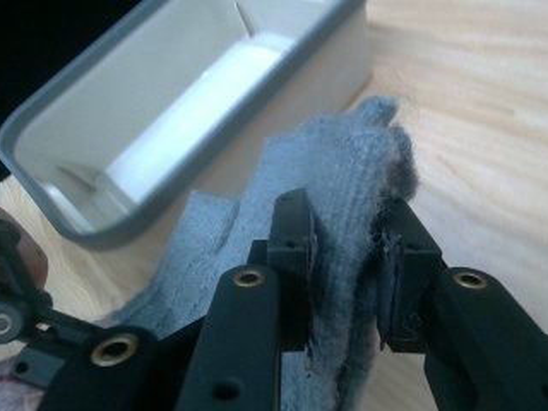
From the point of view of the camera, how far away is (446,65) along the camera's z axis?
293mm

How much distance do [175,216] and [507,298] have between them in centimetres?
18.9

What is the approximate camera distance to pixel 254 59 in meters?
0.39

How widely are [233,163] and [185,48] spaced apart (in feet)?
0.66

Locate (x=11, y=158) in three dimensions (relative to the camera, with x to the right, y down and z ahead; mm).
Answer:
(-197, -35, 293)

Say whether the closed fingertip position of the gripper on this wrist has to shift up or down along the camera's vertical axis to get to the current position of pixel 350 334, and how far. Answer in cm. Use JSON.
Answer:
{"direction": "down", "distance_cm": 2.6}

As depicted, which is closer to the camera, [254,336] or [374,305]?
[254,336]

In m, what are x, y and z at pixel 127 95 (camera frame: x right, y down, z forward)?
(-0.137, -0.104, 0.360)

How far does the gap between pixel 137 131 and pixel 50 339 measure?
32.2 cm

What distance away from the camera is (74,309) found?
299 millimetres

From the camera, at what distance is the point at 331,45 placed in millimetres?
249

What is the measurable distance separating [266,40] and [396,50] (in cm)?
14.2

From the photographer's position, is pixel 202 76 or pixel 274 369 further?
pixel 202 76

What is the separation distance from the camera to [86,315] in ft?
0.95

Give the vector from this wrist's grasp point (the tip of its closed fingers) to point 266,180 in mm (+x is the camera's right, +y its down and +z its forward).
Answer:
(-20, -17, 49)

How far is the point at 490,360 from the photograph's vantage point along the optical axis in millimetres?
49

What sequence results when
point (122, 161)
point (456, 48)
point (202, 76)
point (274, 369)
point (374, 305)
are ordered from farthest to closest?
point (202, 76)
point (122, 161)
point (456, 48)
point (374, 305)
point (274, 369)

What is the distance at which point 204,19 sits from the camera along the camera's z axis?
1.242 feet

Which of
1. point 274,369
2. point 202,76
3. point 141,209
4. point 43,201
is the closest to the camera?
point 274,369

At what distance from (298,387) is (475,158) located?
0.21 metres

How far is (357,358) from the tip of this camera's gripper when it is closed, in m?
0.04

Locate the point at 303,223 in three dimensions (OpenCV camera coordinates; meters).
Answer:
(0.007, 0.004, 0.087)

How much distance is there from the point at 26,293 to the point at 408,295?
83 mm

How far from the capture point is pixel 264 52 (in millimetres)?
385

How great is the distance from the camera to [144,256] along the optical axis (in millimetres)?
232

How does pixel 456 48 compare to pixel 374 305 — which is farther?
pixel 456 48

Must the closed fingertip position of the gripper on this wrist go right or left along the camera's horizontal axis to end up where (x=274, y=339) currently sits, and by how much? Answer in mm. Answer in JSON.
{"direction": "left", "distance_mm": 17}
